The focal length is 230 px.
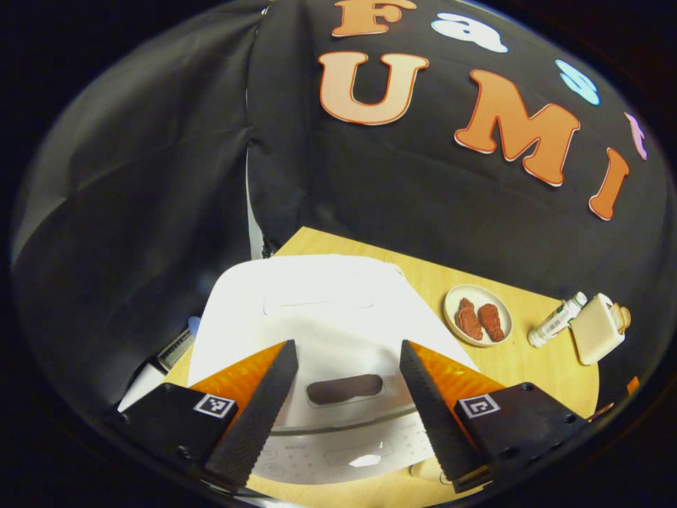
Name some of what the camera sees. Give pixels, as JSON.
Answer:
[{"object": "toaster", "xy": [596, 329]}, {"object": "rice cooker", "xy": [319, 303]}]

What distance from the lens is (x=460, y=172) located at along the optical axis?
1.715 ft

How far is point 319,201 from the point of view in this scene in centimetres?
78.5

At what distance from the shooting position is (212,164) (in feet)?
2.003

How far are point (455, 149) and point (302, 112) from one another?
48.4cm

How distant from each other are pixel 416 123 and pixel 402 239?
1.402 feet

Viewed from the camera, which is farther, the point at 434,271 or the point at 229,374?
the point at 434,271

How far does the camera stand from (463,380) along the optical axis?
0.284ft

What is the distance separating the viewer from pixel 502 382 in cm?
30.5

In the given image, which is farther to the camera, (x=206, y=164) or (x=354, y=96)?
(x=206, y=164)

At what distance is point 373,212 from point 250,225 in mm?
557

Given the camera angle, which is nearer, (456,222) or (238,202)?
(456,222)

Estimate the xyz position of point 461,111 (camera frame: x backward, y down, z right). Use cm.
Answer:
(-40.7, -42.5, 31.4)

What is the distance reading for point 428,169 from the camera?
561 mm

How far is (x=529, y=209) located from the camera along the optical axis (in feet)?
1.572

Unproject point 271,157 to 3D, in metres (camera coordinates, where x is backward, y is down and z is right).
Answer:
(-0.728, -0.397, -0.246)

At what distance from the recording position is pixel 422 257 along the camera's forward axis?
2.454 ft

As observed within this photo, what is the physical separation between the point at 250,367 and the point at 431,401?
0.101 m
